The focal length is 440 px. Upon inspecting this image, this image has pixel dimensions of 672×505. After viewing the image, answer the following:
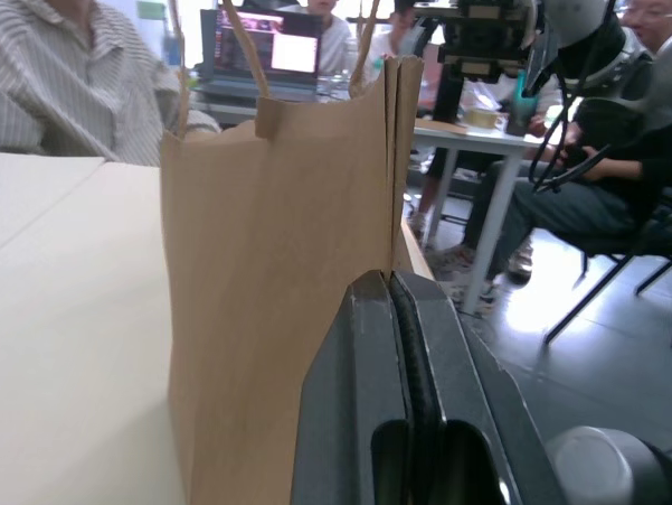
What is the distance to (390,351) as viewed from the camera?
0.07 metres

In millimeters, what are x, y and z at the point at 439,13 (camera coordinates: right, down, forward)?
(81, -186, 338)

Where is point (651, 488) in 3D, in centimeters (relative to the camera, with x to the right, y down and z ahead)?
(25.5, 19.1, 35.0)

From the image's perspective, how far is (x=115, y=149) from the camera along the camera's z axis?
2.822 feet

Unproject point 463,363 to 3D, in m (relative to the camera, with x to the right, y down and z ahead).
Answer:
(0.019, 0.016, 0.065)

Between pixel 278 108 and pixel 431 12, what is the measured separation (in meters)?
0.27

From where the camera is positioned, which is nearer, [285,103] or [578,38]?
[285,103]

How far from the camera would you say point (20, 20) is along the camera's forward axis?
74.5cm

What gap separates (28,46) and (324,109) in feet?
2.90

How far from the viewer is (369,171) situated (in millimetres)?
102

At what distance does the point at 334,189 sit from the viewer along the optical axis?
0.380ft

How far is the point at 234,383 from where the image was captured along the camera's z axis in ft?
0.48

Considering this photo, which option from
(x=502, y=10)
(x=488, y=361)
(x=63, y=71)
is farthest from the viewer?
(x=63, y=71)

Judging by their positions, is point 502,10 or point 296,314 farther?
point 502,10

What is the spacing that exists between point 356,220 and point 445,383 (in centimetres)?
5.5

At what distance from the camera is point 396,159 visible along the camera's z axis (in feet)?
0.31

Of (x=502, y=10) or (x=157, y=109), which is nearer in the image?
(x=502, y=10)

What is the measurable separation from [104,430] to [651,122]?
48.7cm

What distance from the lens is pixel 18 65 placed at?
72.6 cm

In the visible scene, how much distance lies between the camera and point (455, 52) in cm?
35.5

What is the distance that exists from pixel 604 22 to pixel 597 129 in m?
0.10

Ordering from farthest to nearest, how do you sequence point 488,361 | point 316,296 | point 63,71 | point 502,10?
point 63,71 → point 502,10 → point 316,296 → point 488,361

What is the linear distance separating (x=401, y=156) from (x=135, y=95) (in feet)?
3.10
